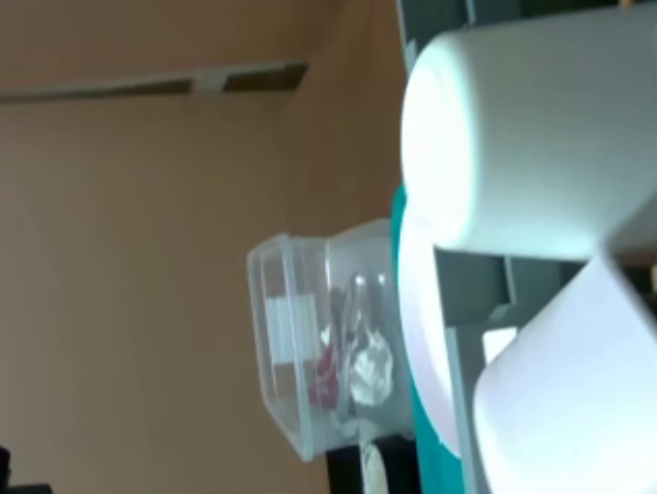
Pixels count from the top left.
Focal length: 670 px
i need the depth for the spot at (104, 183)
=> Close to 109.3 cm.
From the viewpoint of this shot, is the spot at (61, 397) under 80 cm away?
=> nope
How far are the spot at (289, 146) and the spot at (61, 397) from each other?
=> Estimated: 52.9 cm.
How far away does the spot at (177, 119) sit from the point where this was shot?
=> 113.0 cm or so.
At what distance from the camera does the spot at (289, 146) appear?
=> I'd estimate 105.4 cm.
